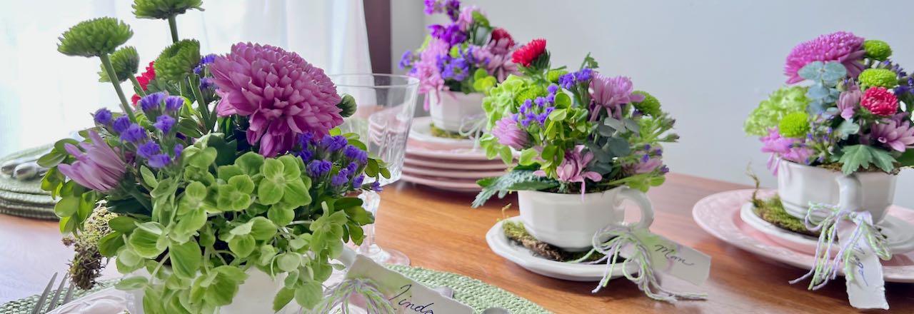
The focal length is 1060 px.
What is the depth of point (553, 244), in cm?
91.5
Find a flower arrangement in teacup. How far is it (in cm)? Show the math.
Location: (572, 147)
Edges: (512, 56), (642, 225)
Size in the image = sqrt((642 - 512)^2 + (225 - 56)^2) = 213 px
True size ≈ 18.0 cm
Distance from the camera = focal length * true size / size in the image = 1060 * 18.0 / 213 = 89.6 cm
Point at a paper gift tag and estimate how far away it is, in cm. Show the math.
Location: (675, 257)
Edges: (632, 232), (707, 275)
Size in the image = sqrt((707 - 632)^2 + (275 - 232)^2) = 86 px
True size ≈ 7.1 cm
Distance from the camera = focal length * true size / size in the image = 1060 * 7.1 / 86 = 87.5 cm
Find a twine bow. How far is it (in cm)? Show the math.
Location: (636, 258)
Edges: (593, 235), (704, 298)
Size in the image = sqrt((704 - 593)^2 + (298 - 235)^2) = 128 px
True size ≈ 10.5 cm
Distance from the camera = focal length * true size / size in the image = 1060 * 10.5 / 128 = 87.0 cm
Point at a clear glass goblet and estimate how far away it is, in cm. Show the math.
Location: (381, 136)
Edges: (379, 74), (383, 262)
Size in the image = sqrt((383 - 379)^2 + (262 - 74)^2) = 188 px
True size ≈ 16.4 cm
Distance from the camera = focal length * true size / size in the image = 1060 * 16.4 / 188 = 92.5 cm
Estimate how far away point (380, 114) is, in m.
0.91
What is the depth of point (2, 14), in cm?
115.5
